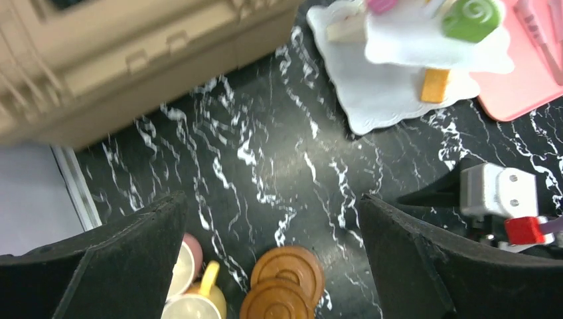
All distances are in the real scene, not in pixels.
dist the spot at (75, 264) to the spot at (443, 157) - 22 inches
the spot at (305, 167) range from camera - 19 inches
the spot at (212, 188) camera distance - 19 inches
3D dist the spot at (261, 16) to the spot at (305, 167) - 10 inches
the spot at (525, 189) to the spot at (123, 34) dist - 15 inches
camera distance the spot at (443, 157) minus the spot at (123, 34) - 8 inches
